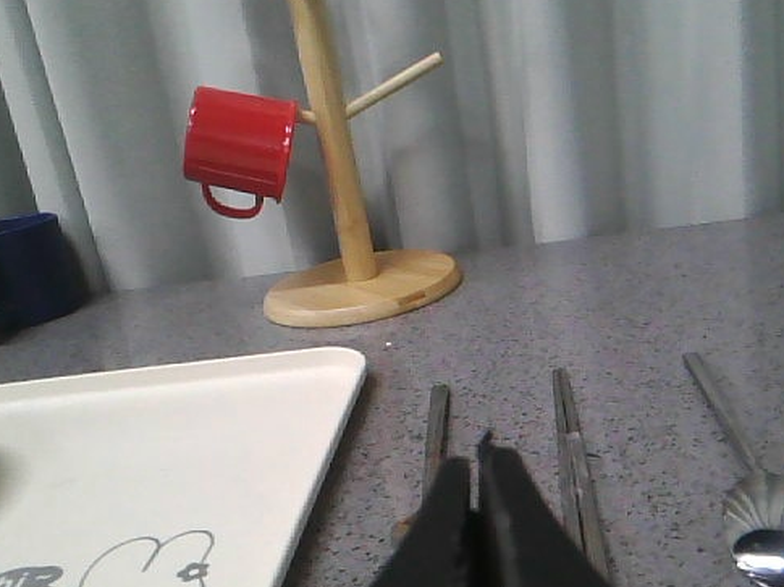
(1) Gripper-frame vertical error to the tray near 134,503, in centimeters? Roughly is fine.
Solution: down by 14 cm
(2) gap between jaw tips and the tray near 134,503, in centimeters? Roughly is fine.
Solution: 29 cm
